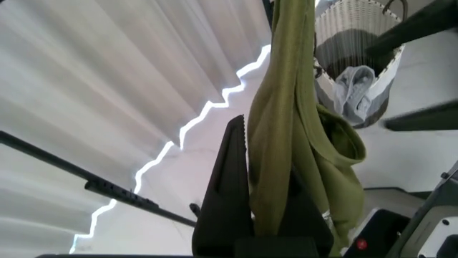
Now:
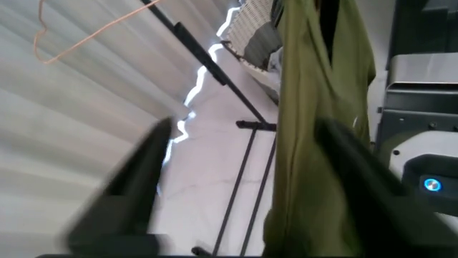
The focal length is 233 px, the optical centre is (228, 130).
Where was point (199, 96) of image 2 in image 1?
[251, 71]
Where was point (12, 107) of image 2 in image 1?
[92, 19]
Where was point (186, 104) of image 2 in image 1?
[235, 75]
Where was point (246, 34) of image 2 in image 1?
[327, 33]
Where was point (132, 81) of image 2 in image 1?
[198, 33]
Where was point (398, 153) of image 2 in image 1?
[447, 222]
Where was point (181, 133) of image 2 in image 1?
[220, 99]
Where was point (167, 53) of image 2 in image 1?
[240, 19]
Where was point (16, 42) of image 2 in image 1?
out of view
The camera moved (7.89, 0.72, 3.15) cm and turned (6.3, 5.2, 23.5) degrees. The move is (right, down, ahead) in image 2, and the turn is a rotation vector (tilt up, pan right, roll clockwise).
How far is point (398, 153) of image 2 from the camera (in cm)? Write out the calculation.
In image 1: (447, 222)
Lens distortion: small
Corrected for the turn = (447, 222) rotated by (-6.3, -5.2, -23.5) degrees = (437, 155)
Shift in x = 437 − 398 = 39 px
Pixels from centre = 437 − 228 = 209 px
Depth = (focal length × move right − pixels from centre × move ahead) ÷ shift = (233 × 7.89 − 209 × 3.15) ÷ 39 = (1838.37 − 658.35) ÷ 39 = 1180.02 ÷ 39 = 30.3 cm
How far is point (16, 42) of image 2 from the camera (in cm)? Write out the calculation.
In image 1: out of view, so can't triangulate
Estimated depth ≈ 89.7 cm
